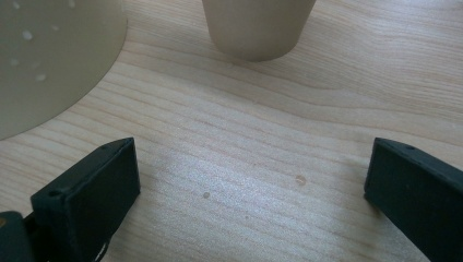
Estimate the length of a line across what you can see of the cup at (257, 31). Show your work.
True size ~ 4.7 cm
Opposite edges: (209, 31), (301, 31)
Size in pixels = 301 - 209 = 92 px
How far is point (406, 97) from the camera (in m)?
0.117
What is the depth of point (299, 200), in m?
0.095
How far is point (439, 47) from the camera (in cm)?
13.2
